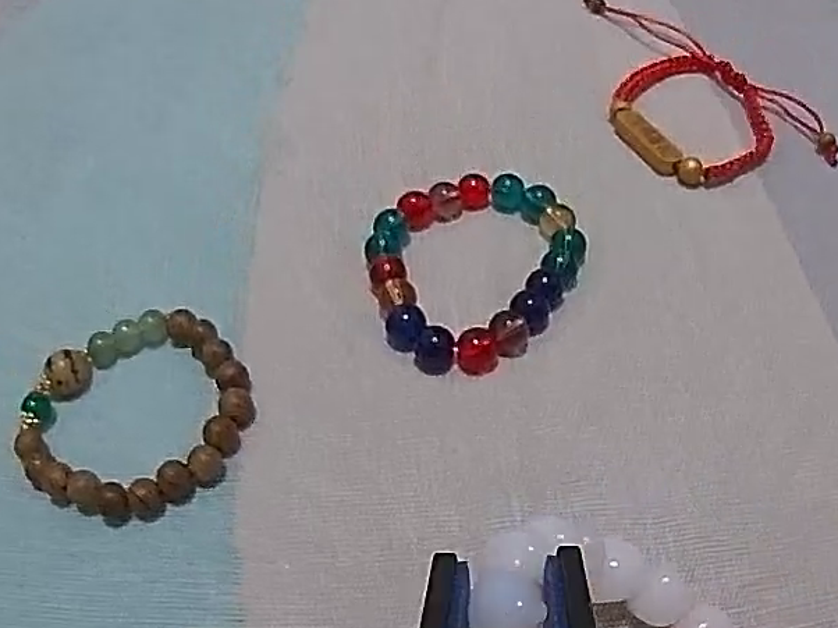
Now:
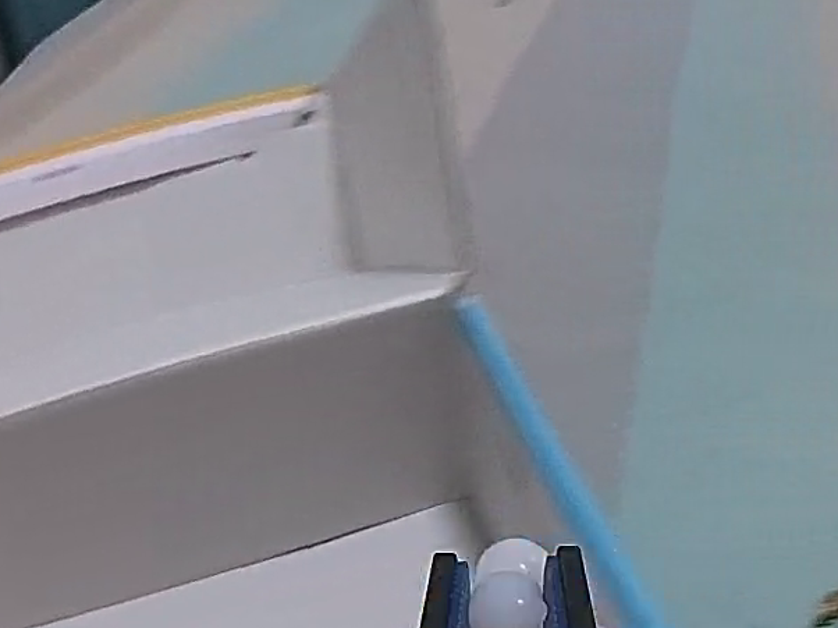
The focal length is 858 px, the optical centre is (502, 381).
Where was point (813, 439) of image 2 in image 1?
[124, 152]
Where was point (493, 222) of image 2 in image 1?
out of view
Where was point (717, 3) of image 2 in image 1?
out of view
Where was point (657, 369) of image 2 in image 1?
out of view
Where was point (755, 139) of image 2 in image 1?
out of view
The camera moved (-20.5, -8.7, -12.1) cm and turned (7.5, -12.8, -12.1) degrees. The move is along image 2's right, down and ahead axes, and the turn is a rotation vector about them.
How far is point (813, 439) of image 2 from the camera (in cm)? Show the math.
Same point in image 1: (124, 152)
Lens distortion: too large to triangulate
Depth ~ 40.6 cm
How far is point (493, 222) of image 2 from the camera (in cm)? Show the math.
Same point in image 1: out of view, so can't triangulate
Depth ~ 55.2 cm
